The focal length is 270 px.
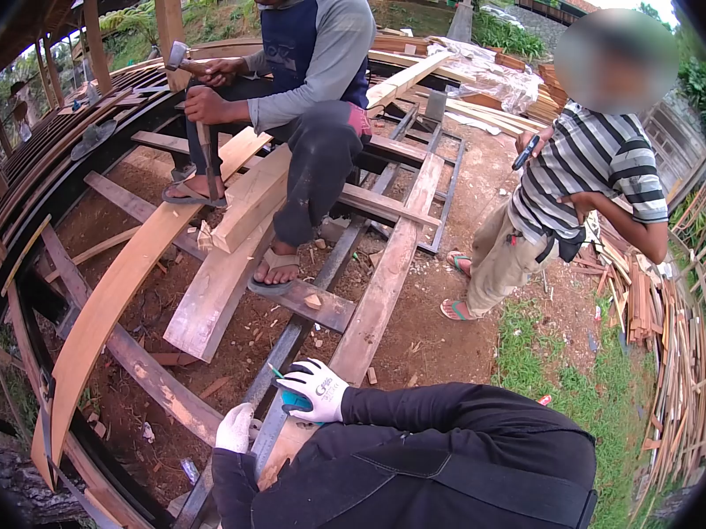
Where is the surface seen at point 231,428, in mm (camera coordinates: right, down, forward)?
(-233, 319, 417)

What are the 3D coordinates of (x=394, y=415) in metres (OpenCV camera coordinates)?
(0.071, 0.256, 0.406)

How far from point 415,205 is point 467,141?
8.135 feet

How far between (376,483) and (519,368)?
1.637 metres

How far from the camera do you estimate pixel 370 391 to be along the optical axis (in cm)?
46.1

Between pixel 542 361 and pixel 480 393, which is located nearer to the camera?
pixel 480 393

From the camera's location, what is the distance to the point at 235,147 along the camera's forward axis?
1105 mm

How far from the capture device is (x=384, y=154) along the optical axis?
1.286 m

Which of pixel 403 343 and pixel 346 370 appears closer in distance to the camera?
pixel 346 370

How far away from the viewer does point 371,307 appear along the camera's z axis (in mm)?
716

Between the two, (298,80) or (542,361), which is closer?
(298,80)

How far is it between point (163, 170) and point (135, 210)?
2142 mm

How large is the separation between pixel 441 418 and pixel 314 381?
0.773 feet

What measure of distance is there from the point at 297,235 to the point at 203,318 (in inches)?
12.26

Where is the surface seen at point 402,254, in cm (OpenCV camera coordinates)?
(15.5, -3.1, 83.2)

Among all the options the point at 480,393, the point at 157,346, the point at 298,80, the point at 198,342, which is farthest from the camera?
the point at 157,346

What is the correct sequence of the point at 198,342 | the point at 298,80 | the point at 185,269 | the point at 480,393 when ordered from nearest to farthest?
the point at 480,393 < the point at 198,342 < the point at 298,80 < the point at 185,269

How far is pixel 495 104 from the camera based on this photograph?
3.752 m

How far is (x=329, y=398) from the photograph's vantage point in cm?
44.4

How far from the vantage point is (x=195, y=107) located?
0.491 m

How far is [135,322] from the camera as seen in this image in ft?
4.580

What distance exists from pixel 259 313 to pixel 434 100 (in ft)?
9.133

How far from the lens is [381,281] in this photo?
76.4 centimetres
